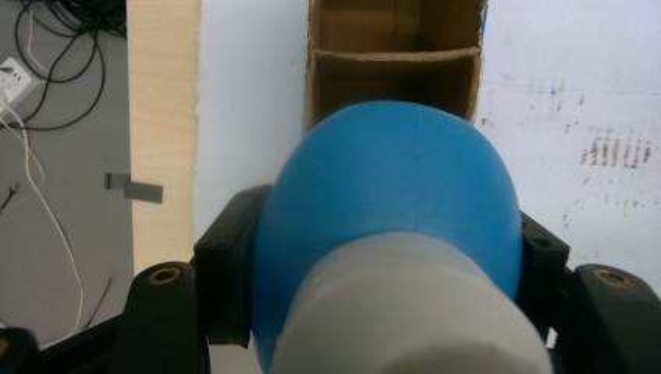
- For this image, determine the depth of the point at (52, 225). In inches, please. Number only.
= 43.5
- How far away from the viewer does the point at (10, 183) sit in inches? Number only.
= 42.6
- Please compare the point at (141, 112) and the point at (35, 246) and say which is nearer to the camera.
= point at (141, 112)
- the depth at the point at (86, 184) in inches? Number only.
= 42.4
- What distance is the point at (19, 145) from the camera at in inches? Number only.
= 41.6
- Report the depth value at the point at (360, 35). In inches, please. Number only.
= 13.2
